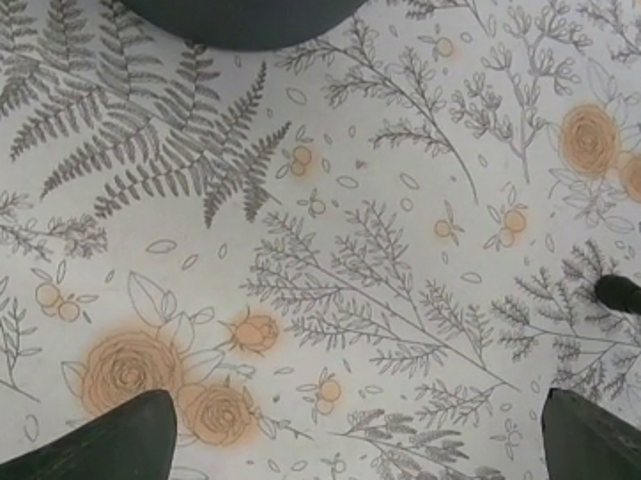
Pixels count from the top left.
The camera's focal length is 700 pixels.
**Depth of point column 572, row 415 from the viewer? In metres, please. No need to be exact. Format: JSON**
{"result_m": 0.13}

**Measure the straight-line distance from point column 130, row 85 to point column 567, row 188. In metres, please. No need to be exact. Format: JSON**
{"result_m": 0.22}

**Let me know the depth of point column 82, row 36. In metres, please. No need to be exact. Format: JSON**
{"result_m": 0.30}

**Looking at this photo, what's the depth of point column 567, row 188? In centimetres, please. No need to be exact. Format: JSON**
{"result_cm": 37}

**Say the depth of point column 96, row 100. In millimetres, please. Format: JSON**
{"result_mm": 301}

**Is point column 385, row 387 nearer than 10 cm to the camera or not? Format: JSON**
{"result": false}

